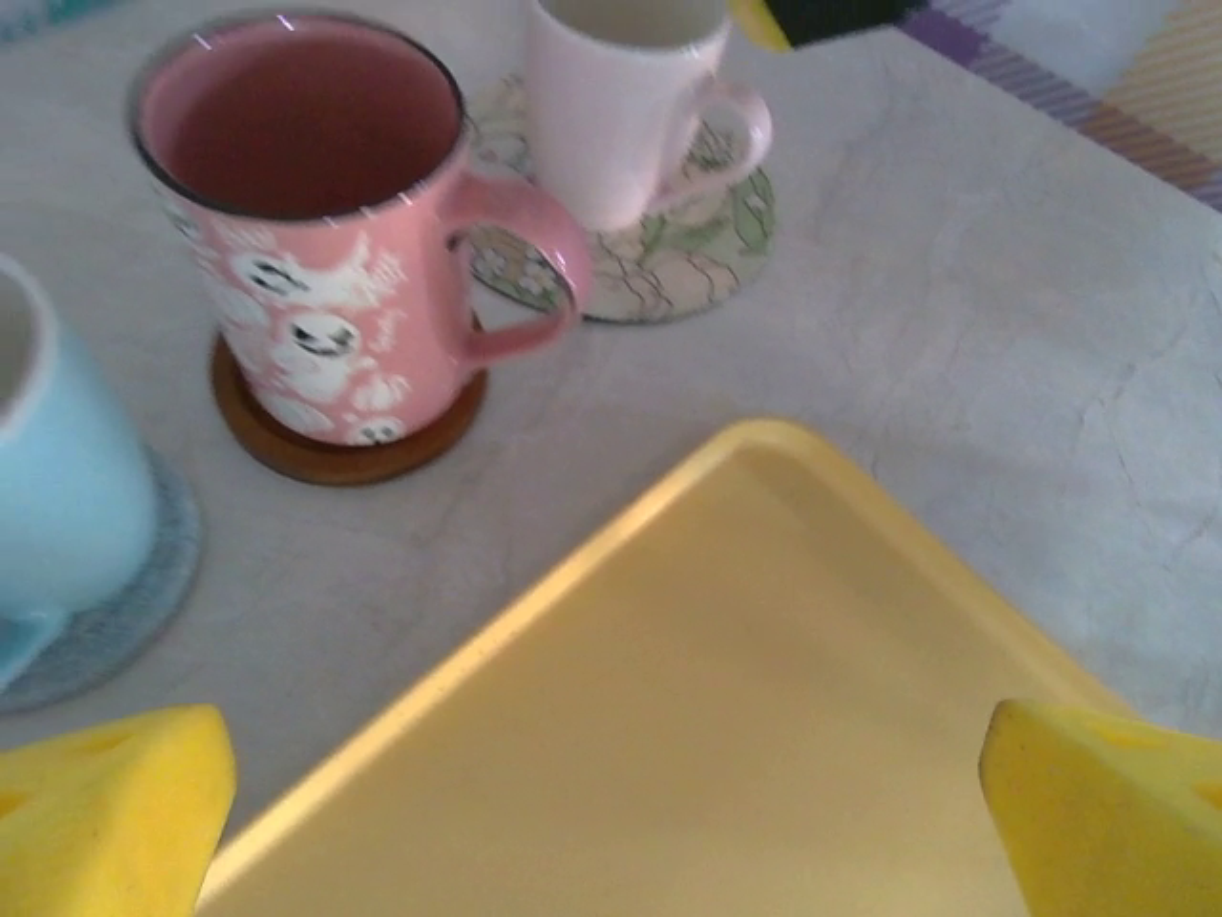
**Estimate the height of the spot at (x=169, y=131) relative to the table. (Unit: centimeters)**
11.8 centimeters

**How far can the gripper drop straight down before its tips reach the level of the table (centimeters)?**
16.9 centimeters

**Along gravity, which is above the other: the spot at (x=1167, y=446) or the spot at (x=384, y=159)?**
The spot at (x=384, y=159)

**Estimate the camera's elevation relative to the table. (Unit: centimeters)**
26.6 centimeters

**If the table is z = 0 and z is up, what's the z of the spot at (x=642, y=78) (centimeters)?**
9.5 centimeters

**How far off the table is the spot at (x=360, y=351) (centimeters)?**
7.2 centimeters

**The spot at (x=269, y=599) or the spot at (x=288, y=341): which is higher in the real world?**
The spot at (x=288, y=341)

